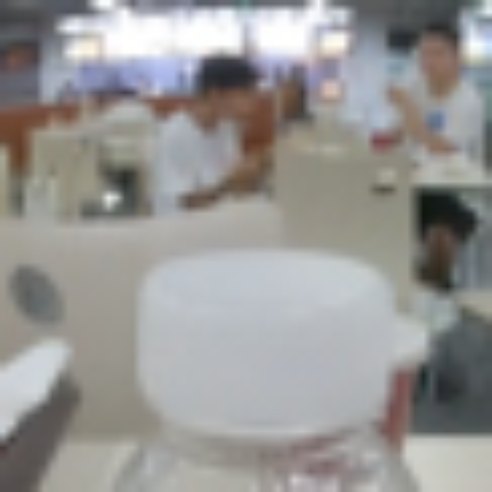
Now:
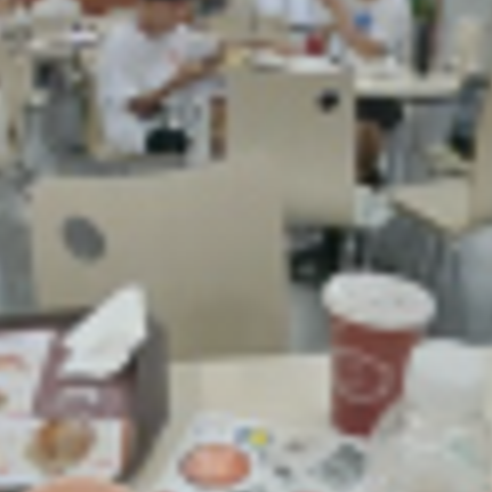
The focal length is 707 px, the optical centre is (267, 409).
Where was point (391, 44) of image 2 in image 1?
[462, 142]
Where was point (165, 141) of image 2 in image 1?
hidden
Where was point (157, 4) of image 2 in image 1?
[211, 94]
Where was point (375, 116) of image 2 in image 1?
[446, 222]
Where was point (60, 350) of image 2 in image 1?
out of view
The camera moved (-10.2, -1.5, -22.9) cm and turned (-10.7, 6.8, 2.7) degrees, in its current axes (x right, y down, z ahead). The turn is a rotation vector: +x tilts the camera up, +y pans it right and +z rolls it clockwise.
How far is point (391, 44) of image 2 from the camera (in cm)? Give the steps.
In image 1: (462, 142)
Lens distortion: too large to triangulate
Estimated depth ≈ 267.8 cm
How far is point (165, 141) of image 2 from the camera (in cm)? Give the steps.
In image 1: hidden, so can't triangulate
Estimated depth ≈ 245.2 cm
